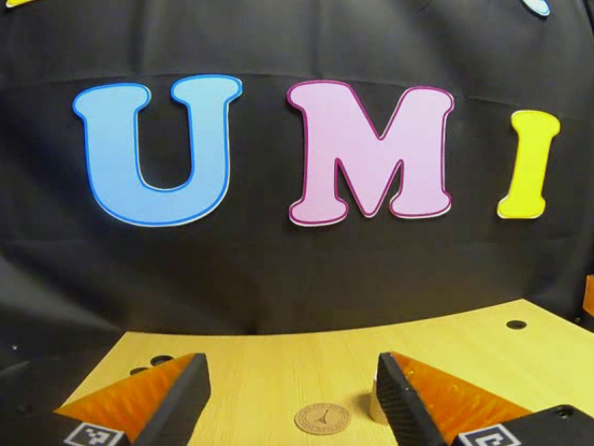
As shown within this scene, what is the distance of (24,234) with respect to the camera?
587 mm

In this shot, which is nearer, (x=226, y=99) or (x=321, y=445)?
(x=321, y=445)

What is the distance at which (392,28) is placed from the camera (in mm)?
601

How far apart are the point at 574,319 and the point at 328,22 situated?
1.27 m

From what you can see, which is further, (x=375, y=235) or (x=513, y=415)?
(x=375, y=235)

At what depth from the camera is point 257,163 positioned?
0.65 meters

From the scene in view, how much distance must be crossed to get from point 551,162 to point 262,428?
94.1 centimetres

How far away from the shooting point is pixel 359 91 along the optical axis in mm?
633

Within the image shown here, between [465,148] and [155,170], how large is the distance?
0.66 m

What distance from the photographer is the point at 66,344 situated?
2.129 feet

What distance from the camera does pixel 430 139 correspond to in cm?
66.5

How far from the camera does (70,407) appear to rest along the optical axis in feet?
0.28

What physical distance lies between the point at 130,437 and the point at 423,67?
78.3 cm

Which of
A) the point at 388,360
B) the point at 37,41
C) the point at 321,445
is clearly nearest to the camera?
the point at 388,360

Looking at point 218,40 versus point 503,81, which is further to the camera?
point 503,81

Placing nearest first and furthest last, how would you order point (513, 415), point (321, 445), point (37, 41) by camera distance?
point (513, 415) < point (321, 445) < point (37, 41)

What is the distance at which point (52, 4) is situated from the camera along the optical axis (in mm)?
485

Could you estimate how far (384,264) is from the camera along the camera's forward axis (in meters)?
0.74

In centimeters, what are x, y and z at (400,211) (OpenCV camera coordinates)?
(21.5, -2.7, 69.6)

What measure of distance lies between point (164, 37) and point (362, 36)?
40.5 centimetres

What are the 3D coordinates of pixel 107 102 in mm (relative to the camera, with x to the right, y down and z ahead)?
(-379, -267, 573)

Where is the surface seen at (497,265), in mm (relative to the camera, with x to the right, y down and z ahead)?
(521, 133, 783)

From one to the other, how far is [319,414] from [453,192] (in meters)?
0.58
